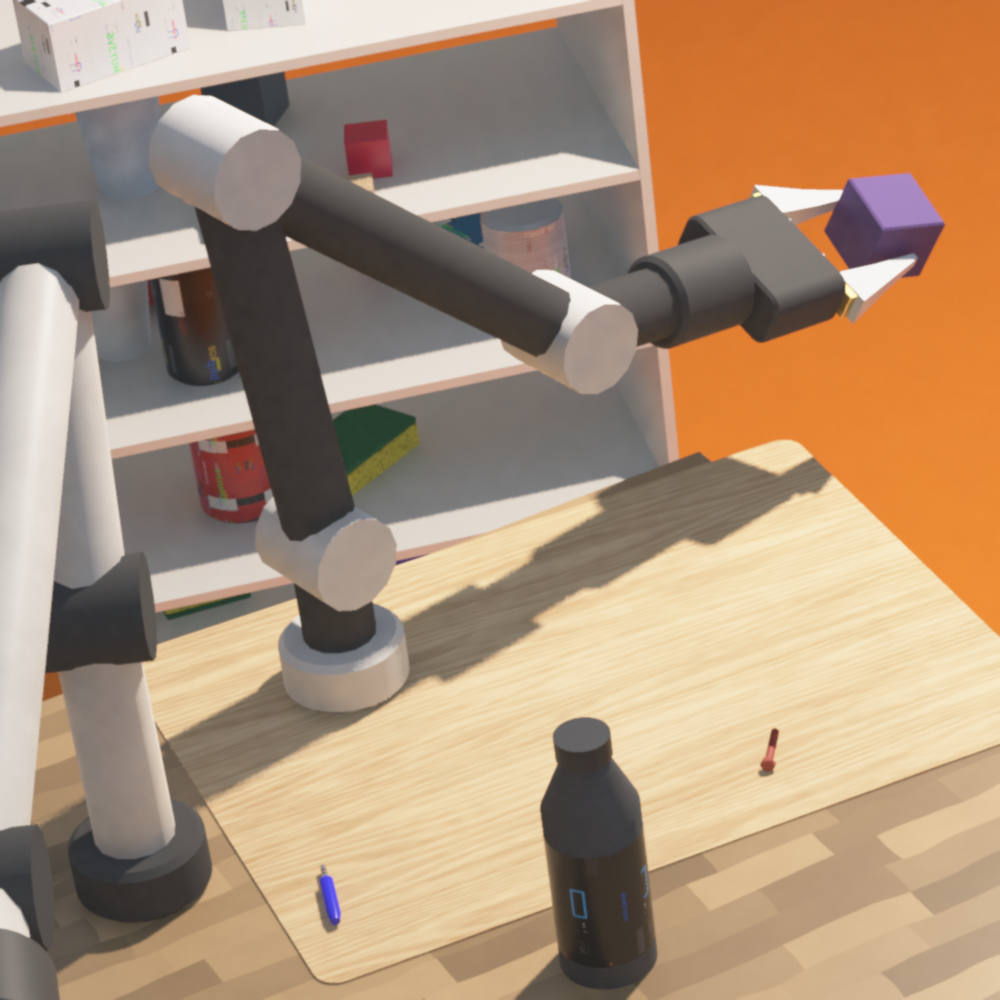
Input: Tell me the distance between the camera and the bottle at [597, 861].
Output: about 186 centimetres
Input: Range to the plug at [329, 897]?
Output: about 198 centimetres
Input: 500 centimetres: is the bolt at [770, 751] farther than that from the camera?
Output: no
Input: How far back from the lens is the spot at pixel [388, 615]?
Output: about 215 centimetres
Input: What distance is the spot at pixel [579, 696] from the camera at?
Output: about 212 centimetres
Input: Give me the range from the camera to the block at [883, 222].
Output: about 229 centimetres
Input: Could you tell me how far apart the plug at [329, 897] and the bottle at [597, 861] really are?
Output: about 19 centimetres
